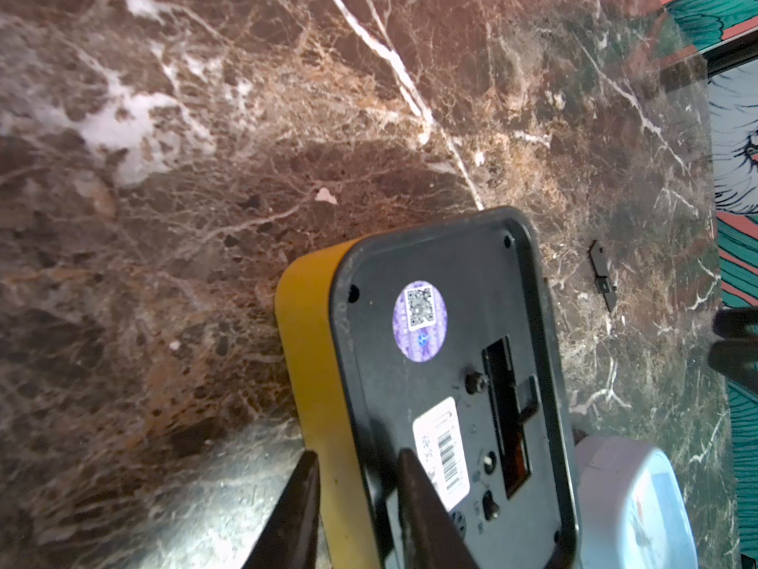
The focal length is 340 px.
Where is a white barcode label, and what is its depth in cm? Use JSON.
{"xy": [439, 441], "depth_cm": 10.7}
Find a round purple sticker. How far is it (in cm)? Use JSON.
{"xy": [419, 321], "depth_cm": 10.4}
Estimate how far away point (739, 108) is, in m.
0.520
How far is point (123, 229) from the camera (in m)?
0.093
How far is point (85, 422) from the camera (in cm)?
8.7
